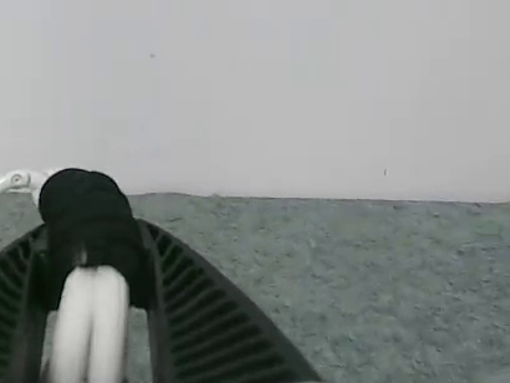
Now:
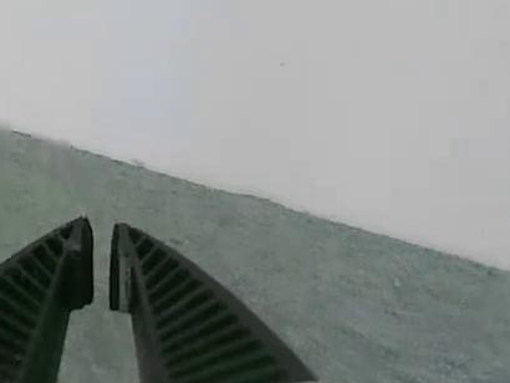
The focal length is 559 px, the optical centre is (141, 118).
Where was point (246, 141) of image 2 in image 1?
[138, 141]
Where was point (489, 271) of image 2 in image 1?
[396, 201]
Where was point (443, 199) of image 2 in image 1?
[336, 144]
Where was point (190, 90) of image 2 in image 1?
[67, 105]
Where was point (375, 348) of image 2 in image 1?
[304, 315]
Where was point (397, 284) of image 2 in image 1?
[313, 241]
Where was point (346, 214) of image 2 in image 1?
[253, 184]
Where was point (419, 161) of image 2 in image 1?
[305, 114]
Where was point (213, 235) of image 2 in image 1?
hidden
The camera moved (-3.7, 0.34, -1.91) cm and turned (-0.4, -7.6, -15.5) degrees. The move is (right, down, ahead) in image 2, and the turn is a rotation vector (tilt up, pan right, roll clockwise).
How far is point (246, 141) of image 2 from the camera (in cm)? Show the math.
Same point in image 1: (138, 141)
Lens distortion: small
With the camera's turn undone = (138, 141) rotated by (0.4, 7.6, 15.5) degrees = (206, 146)
Parallax in x = 206 - 246 = -40 px
Pixels from centre = 206 - 141 = 65 px
Depth = (focal length × move right - pixels from centre × move ahead) / parallax = (559 × (-3.7) - 65 × (-1.91)) / (-40) = (-2068.3 - (-124.15)) / (-40) = -1944.15 / (-40) = 48.6 cm
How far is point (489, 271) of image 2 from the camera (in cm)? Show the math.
Same point in image 1: (396, 201)
Lens distortion: small
With the camera's turn undone = (396, 201) rotated by (0.4, 7.6, 15.5) degrees = (456, 283)
Parallax in x = 456 - 489 = -33 px
Pixels from centre = 456 - 141 = 315 px
Depth = (focal length × move right - pixels from centre × move ahead) / parallax = (559 × (-3.7) - 315 × (-1.91)) / (-33) = (-2068.3 - (-601.65)) / (-33) = -1466.65 / (-33) = 44.4 cm
